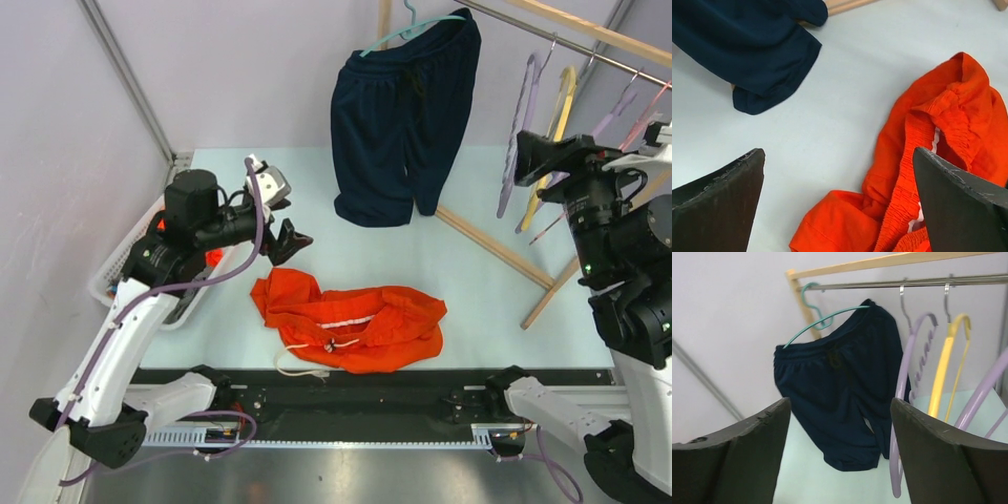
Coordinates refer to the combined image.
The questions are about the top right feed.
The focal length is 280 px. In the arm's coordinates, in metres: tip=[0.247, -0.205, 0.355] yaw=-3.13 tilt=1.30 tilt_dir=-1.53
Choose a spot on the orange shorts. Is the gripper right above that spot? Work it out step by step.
Orange shorts: at (899, 194)
Spot straight below the gripper: (865, 211)
Offset right in the picture ~ 0.052 m
Offset up in the picture ~ 0.020 m
Picture right, in the arm's axes = (cos(yaw), sin(yaw)) = (cos(-3.13), sin(-3.13)) = (-1.000, -0.012)
Picture up, in the arm's axes = (-sin(yaw), cos(yaw)) = (0.012, -1.000)
Move = offset right * picture right + offset up * picture up = 0.052 * (-1.000, -0.012) + 0.020 * (0.012, -1.000) = (-0.052, -0.021) m
New position = tip + move = (0.247, -0.205) + (-0.052, -0.021) = (0.195, -0.226) m
Length of the move = sqrt((-0.052)**2 + (-0.021)**2) = 0.056 m
Lined up (within 0.02 m)? 0.056 >= 0.02, so no
